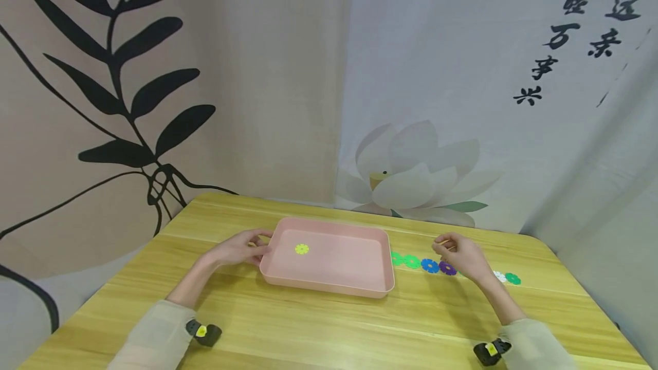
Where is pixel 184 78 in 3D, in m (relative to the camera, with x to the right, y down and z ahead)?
(-0.309, -0.245, 0.510)

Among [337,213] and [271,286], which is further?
[337,213]

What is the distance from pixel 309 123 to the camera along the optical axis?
21.61 inches

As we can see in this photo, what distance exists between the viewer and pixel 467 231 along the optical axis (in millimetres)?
697

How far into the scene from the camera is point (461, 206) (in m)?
0.67

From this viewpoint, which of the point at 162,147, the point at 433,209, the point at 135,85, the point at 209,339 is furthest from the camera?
the point at 433,209

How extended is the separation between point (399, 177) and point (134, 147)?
0.60m

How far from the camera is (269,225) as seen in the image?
2.060ft

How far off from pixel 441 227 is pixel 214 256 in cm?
58.6

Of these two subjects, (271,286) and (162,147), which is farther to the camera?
(162,147)

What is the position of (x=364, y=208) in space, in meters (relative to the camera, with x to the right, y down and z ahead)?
(0.090, 0.073, 0.710)

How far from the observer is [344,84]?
19.29 inches

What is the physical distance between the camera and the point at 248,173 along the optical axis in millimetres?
660

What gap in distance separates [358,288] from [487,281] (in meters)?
0.23

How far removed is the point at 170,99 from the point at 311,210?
43.8cm

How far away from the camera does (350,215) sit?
69.7 cm

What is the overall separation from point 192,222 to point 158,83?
0.35m

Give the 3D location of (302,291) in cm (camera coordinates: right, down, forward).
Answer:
(-6.1, 23.1, 48.0)

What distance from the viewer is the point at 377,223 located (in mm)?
680

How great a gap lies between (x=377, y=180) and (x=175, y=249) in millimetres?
504

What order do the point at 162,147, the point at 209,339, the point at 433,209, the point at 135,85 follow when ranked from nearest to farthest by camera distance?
the point at 209,339 < the point at 135,85 < the point at 162,147 < the point at 433,209

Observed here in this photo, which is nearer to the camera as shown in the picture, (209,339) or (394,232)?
(209,339)

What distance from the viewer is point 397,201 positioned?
0.68 m
